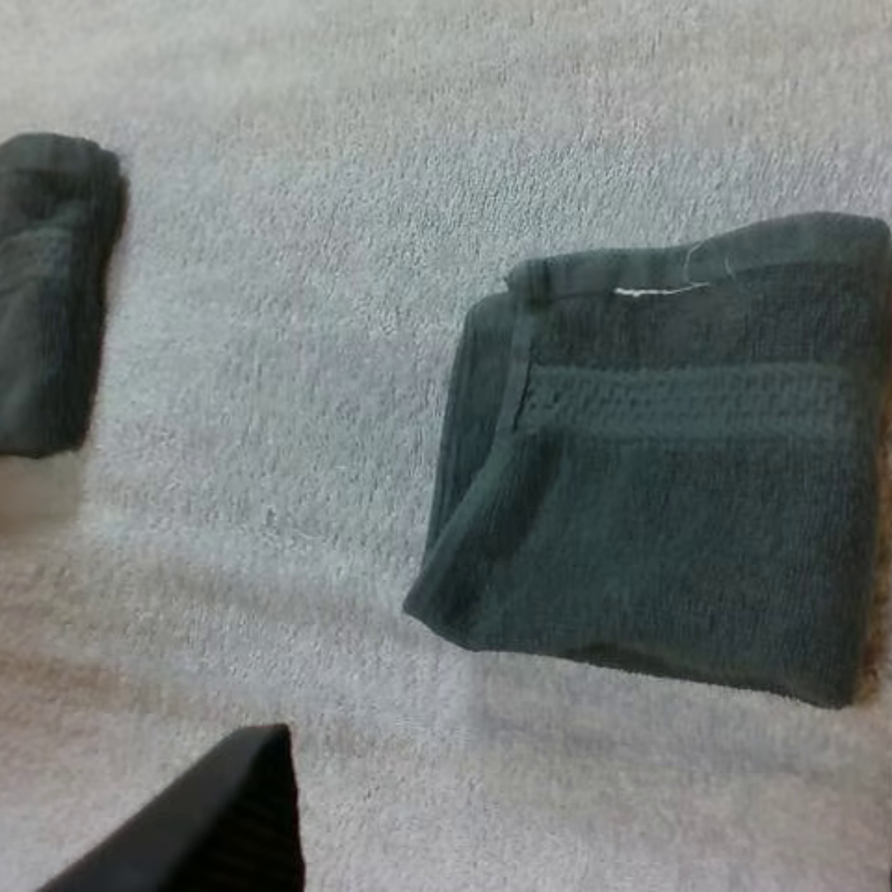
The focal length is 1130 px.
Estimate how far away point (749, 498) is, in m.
0.340
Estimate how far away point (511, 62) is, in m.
0.441
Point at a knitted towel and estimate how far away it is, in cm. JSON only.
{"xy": [656, 497], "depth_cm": 35.4}
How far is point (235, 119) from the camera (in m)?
0.505
